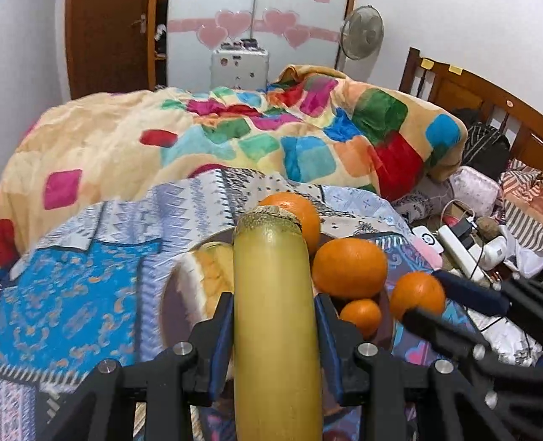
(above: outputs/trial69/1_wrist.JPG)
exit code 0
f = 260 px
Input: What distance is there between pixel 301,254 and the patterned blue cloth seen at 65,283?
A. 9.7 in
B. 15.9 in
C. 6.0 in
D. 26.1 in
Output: A
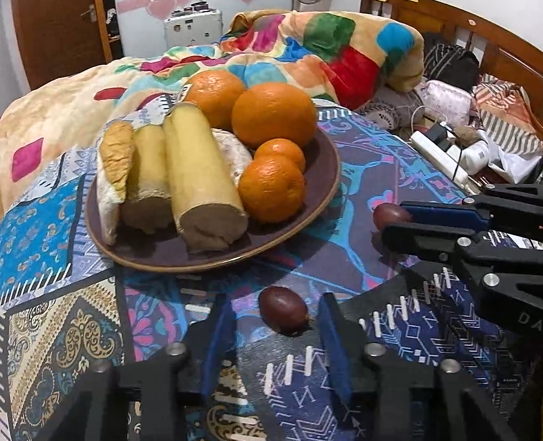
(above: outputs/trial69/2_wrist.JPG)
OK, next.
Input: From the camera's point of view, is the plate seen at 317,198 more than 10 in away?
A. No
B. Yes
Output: A
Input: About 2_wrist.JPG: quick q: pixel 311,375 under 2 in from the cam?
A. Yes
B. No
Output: B
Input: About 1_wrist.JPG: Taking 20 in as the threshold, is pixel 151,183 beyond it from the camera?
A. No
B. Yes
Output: A
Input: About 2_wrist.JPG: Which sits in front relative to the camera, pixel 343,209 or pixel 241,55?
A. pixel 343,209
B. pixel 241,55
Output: A
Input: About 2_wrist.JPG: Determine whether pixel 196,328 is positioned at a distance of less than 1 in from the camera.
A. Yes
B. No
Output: B
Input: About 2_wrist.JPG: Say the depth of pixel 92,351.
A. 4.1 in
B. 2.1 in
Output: A
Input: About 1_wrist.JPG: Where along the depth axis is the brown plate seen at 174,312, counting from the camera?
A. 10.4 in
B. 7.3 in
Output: B
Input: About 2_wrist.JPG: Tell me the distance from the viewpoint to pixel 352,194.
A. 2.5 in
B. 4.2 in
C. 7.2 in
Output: C
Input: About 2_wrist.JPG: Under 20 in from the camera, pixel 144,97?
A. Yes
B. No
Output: A
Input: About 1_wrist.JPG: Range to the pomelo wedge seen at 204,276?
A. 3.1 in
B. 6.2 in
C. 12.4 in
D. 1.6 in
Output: B
